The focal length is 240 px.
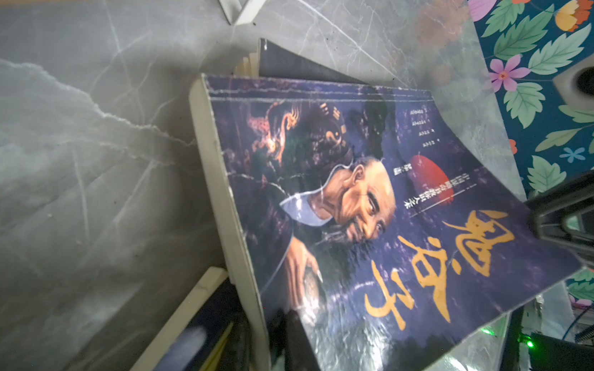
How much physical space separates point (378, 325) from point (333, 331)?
0.089 ft

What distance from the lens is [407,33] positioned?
0.272 meters

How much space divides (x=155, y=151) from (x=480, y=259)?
196 mm

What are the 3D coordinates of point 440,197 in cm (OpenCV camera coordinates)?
(9.5, 0.8, 17.3)

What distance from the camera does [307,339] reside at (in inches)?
3.00

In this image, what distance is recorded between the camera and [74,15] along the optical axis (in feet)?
0.283

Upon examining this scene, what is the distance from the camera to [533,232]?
191 millimetres

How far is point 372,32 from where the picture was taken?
0.743ft

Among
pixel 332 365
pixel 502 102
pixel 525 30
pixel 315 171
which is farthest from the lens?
pixel 502 102

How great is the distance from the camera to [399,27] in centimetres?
26.2

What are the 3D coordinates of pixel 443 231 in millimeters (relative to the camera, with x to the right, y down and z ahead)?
(90, 27, 161)

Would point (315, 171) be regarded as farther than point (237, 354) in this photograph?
Yes

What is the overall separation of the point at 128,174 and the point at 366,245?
113 mm

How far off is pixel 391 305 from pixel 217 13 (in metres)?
0.168

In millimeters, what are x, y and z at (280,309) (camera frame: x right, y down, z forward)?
(-7, 42, 87)

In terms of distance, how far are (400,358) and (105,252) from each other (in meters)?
0.133

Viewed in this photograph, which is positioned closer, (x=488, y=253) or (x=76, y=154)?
(x=76, y=154)

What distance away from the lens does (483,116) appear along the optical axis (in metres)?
0.398

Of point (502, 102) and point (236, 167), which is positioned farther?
point (502, 102)

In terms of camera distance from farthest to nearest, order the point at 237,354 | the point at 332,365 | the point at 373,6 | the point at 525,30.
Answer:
the point at 525,30
the point at 373,6
the point at 332,365
the point at 237,354

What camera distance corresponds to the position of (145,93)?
10.0cm

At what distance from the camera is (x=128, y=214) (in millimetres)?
91

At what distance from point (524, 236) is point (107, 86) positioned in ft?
0.872
